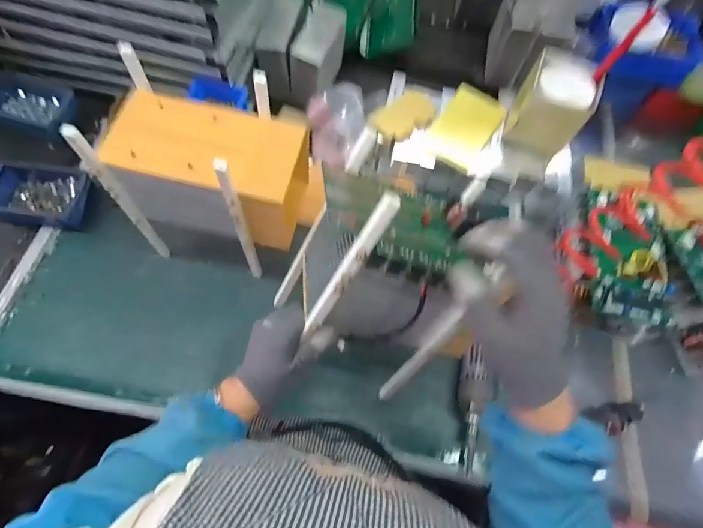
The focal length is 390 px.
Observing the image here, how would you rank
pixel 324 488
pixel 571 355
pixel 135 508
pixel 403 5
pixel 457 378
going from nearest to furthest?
pixel 135 508 < pixel 324 488 < pixel 457 378 < pixel 571 355 < pixel 403 5

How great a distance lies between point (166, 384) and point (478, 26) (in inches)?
41.72

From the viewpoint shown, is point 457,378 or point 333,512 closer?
point 333,512

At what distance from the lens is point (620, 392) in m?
0.634

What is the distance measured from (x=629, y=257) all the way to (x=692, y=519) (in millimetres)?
414

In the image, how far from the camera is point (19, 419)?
0.976m

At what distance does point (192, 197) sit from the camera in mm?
492

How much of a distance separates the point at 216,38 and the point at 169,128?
8.96 inches

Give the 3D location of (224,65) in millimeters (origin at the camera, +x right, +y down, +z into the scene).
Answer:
(-214, -335, 653)

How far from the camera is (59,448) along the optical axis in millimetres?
1049

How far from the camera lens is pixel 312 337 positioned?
1.379 ft

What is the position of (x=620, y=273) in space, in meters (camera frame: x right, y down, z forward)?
(0.419, 0.014, 0.603)

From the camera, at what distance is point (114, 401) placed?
55.3cm

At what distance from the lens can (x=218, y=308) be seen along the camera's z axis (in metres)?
0.627

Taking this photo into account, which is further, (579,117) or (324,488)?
(579,117)

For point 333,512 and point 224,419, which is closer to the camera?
point 333,512

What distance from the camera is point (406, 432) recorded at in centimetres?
59.8

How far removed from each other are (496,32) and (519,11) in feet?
0.492

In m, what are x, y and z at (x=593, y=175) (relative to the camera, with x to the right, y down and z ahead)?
(0.431, -0.157, 0.690)

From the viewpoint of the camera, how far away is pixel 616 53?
0.612 m

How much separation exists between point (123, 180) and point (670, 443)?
89.6cm

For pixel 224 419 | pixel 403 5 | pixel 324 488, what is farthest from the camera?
pixel 403 5

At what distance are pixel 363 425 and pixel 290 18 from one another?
2.471 feet
